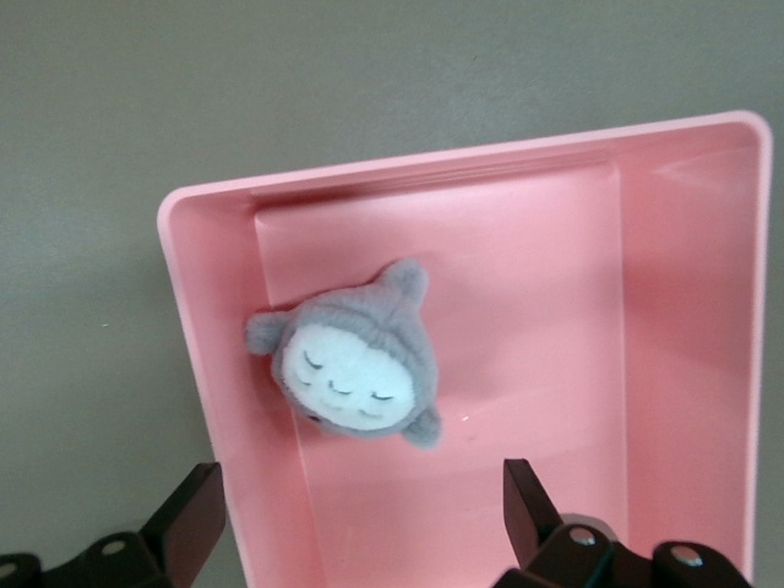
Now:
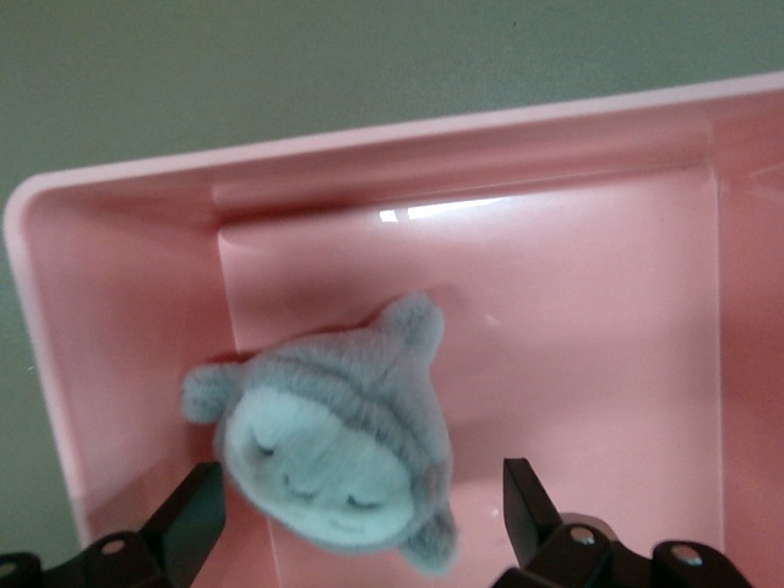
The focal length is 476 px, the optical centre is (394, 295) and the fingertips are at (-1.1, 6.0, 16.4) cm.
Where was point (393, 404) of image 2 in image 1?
[399, 333]
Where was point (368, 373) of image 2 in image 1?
[381, 313]
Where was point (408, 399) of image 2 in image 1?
[408, 330]
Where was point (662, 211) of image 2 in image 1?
[581, 195]
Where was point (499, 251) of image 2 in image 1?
[466, 227]
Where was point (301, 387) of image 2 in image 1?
[339, 323]
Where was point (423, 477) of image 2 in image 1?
[420, 379]
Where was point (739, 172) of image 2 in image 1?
[635, 167]
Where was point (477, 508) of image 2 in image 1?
[453, 413]
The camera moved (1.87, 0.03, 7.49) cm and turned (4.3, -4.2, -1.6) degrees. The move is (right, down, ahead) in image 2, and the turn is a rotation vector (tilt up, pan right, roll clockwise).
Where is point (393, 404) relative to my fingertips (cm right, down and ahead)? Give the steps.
Same point in image 1: (399, 333)
Lens distortion: small
Without the rotation = (399, 333) rotated by (-4.3, 4.2, 1.6) degrees = (433, 370)
Disparity in x = 433 - 393 = 40 px
Pixels from centre = 433 - 394 = 39 px
Depth = (focal length × move right - pixels from centre × move ahead) / disparity = (476 × 1.87 - 39 × 7.49) / 40 = (890.12 - 292.11) / 40 = 598.01 / 40 = 15.0 cm
Right of the camera = (x - centre x) × depth / focal length = (393 - 394) × 15.0 / 476 = 0.0 cm
Down from the camera = (y - centre y) × depth / focal length = (404 - 295) × 15.0 / 476 = 3.4 cm
Offset = (right, down, depth) - fingertips = (0.0, 3.4, 15.0) - (-1.1, 6.0, 16.4) = (1.1, -2.6, -1.4) cm
Between the fingers? no
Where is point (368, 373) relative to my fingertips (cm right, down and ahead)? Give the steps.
Same point in image 1: (381, 313)
Lens distortion: small
Without the rotation = (381, 313) rotated by (-4.3, 4.2, 1.6) degrees = (415, 349)
Disparity in x = 415 - 368 = 47 px
Pixels from centre = 415 - 394 = 21 px
Depth = (focal length × move right - pixels from centre × move ahead) / disparity = (476 × 1.87 - 21 × 7.49) / 47 = (890.12 - 157.29) / 47 = 732.83 / 47 = 15.6 cm
Right of the camera = (x - centre x) × depth / focal length = (368 - 394) × 15.6 / 476 = -0.9 cm
Down from the camera = (y - centre y) × depth / focal length = (373 - 295) × 15.6 / 476 = 2.6 cm
Offset = (right, down, depth) - fingertips = (-0.9, 2.6, 15.6) - (-1.1, 6.0, 16.4) = (0.2, -3.4, -0.8) cm
Between the fingers? no
